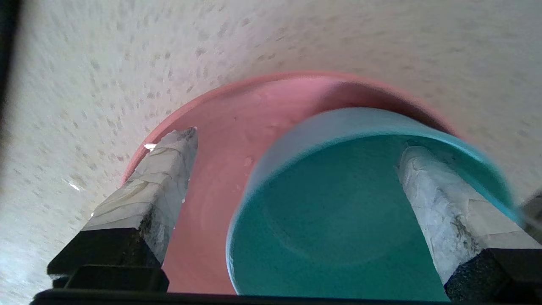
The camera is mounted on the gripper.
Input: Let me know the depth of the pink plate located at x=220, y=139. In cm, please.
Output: 14.7 centimeters
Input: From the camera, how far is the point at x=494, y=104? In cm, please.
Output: 13.5 centimeters
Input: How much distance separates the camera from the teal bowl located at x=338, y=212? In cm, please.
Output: 14.8 centimeters
